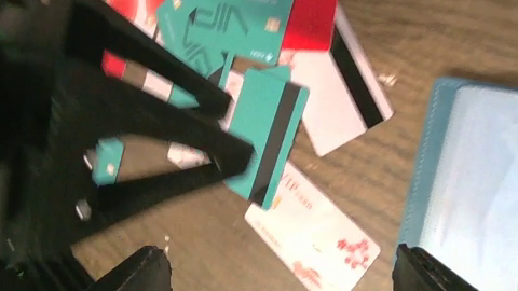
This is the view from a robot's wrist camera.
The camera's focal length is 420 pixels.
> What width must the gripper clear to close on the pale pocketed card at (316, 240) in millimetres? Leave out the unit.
71
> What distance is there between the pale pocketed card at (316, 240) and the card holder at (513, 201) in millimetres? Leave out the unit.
116
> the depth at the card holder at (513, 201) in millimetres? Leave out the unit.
182
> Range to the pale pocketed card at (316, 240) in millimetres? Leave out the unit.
258
